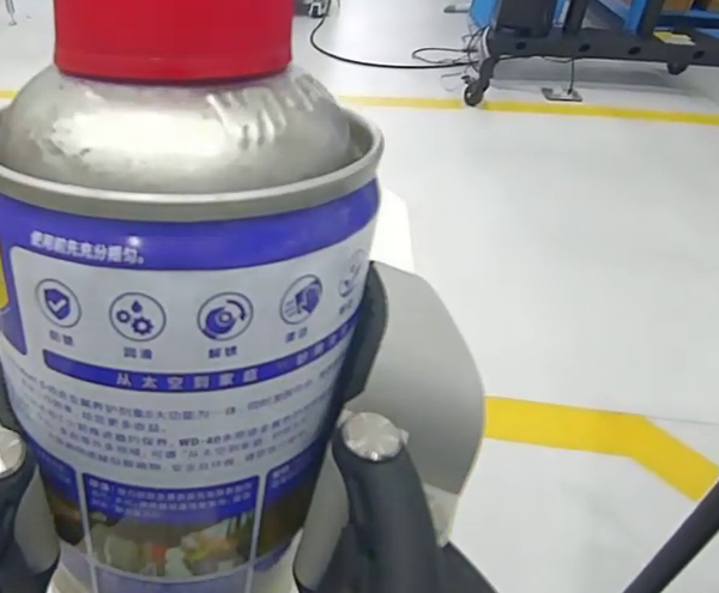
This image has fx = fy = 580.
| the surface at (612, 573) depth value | 88.5cm. |
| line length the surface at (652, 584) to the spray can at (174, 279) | 72.9cm. |
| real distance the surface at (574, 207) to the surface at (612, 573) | 104.4cm. |
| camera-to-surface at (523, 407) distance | 112.0cm. |
